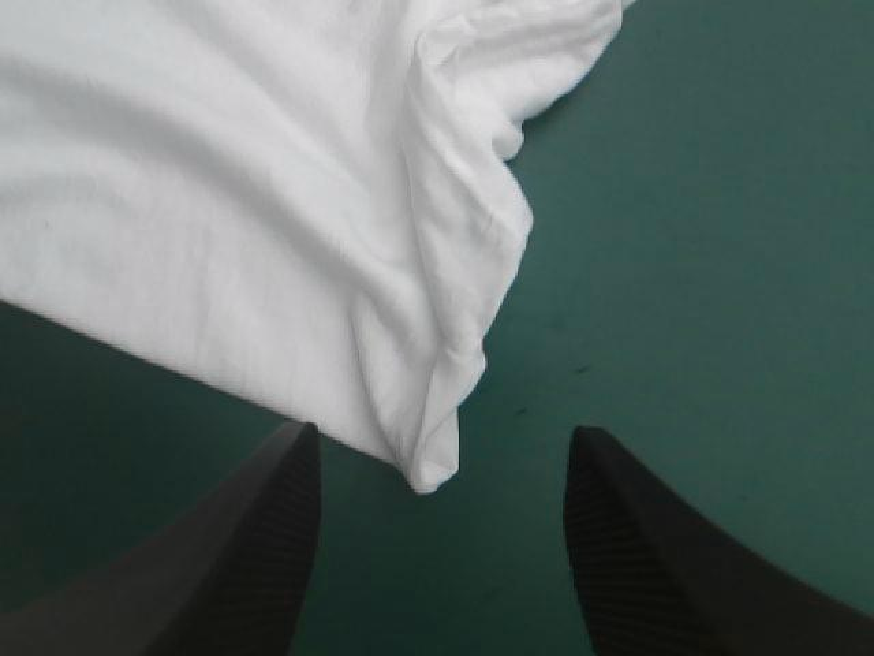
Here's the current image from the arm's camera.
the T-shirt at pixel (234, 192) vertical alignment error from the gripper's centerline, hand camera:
Up 12 millimeters.
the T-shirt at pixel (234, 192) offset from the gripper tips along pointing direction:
186 millimeters.
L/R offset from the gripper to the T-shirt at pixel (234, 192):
Left 89 millimeters.
